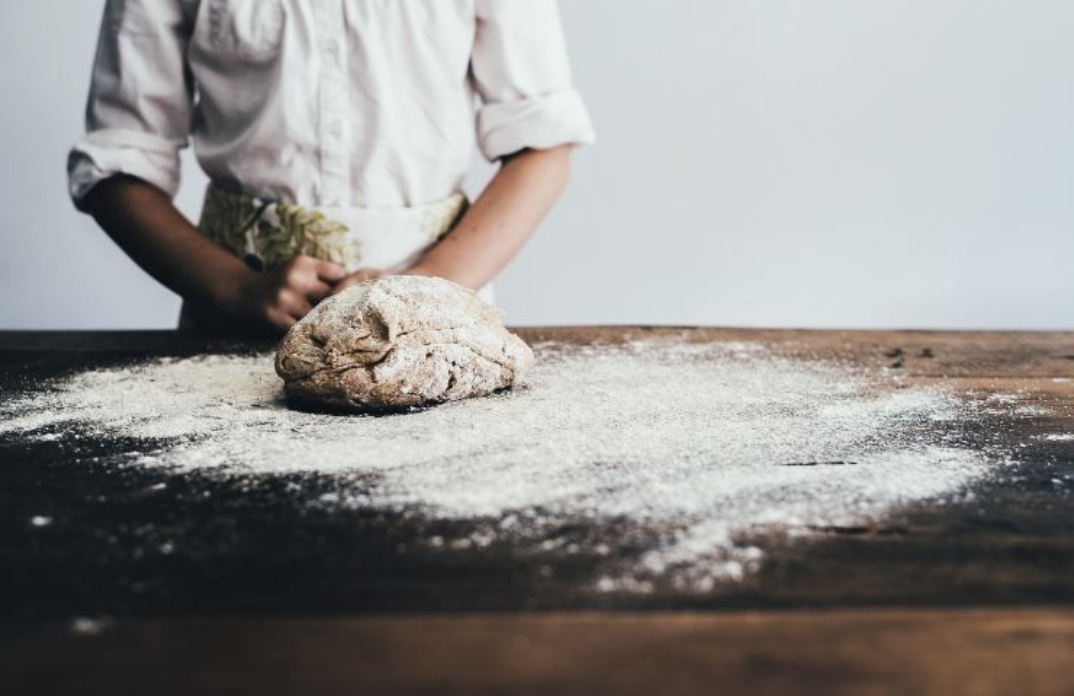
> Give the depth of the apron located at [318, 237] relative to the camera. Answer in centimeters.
I'd say 185.2 cm.
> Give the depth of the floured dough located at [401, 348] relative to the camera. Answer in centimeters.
I'd say 144.8 cm.
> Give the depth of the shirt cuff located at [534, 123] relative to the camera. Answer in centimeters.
I'd say 191.4 cm.
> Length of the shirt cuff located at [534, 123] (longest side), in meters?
around 0.134 m
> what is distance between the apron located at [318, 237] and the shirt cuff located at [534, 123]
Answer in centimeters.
The distance is about 29.3 cm.
